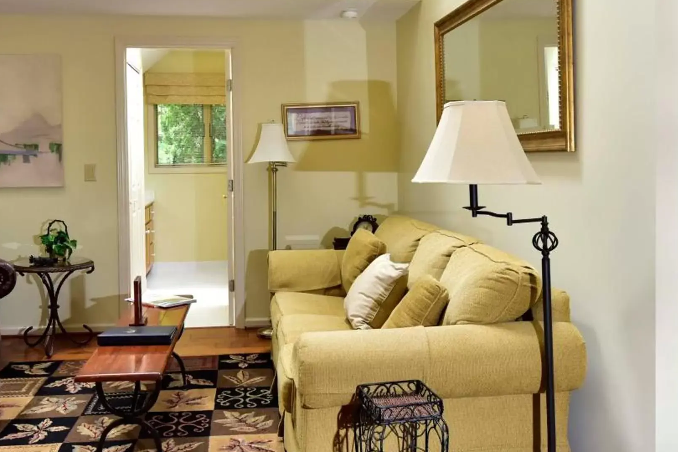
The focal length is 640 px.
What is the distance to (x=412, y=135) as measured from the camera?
14.5ft

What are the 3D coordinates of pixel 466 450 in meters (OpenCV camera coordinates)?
(0.42, 0.75, 2.27)

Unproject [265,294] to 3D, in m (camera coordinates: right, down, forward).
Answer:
(-0.57, 0.51, 4.83)

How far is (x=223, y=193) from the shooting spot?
706 cm

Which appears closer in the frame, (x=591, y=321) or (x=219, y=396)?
(x=591, y=321)

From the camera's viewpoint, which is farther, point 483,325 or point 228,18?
point 228,18

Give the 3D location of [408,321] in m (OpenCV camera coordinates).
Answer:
(0.25, 0.34, 2.42)

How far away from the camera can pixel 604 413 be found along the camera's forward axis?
7.65ft

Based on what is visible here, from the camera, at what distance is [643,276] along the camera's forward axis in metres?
2.08

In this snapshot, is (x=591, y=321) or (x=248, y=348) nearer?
(x=591, y=321)

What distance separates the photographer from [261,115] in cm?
467

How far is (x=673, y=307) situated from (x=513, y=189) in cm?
104

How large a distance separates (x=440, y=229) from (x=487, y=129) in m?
1.43

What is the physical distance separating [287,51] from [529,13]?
2.31 m

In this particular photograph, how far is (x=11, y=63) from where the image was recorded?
4.26 m

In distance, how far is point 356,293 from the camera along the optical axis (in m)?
2.99

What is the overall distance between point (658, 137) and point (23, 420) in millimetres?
2947

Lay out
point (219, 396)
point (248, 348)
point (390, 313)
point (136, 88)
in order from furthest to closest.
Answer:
point (136, 88) > point (248, 348) > point (219, 396) > point (390, 313)

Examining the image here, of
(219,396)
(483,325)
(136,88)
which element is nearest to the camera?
(483,325)

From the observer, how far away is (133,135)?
4912 millimetres

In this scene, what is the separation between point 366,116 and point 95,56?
2.04m

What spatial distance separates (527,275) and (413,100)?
2.31m

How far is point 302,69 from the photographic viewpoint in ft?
15.4
